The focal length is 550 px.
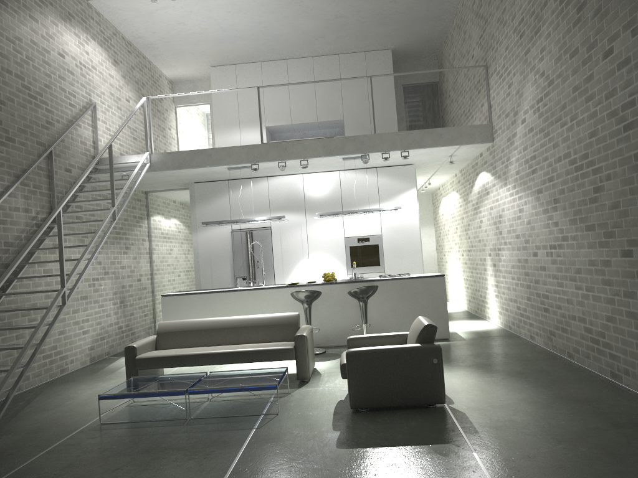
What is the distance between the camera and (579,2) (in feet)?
17.4

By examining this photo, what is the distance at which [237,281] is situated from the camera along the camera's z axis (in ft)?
34.2

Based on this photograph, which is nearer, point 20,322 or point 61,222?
point 61,222

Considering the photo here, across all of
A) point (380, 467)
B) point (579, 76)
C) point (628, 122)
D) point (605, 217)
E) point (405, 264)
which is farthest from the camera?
point (405, 264)

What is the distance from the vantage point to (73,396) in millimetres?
6283

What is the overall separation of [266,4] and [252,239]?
14.0ft

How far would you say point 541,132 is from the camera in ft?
21.6

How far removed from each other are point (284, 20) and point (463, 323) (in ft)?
21.8

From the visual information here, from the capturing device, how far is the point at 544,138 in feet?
21.4

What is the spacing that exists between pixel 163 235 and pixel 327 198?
3.51 metres

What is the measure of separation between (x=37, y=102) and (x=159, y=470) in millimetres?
5831

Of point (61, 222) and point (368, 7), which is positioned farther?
point (368, 7)

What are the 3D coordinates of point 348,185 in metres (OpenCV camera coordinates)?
(0.56, -1.00, 10.40)

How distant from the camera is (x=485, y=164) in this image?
9445 mm

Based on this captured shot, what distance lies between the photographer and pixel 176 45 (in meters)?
11.5

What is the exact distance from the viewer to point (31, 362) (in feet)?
17.9

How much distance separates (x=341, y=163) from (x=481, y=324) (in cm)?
374

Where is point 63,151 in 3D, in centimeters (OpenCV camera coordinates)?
(-377, -129, 815)

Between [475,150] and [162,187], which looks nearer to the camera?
[475,150]

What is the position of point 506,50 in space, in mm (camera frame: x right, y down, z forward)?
(2625, -2634, 7721)

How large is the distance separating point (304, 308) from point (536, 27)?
4.72 m

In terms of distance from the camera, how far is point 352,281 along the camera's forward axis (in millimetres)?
8443

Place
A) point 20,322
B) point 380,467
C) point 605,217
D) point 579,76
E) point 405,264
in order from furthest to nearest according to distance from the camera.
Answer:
1. point 405,264
2. point 20,322
3. point 579,76
4. point 605,217
5. point 380,467
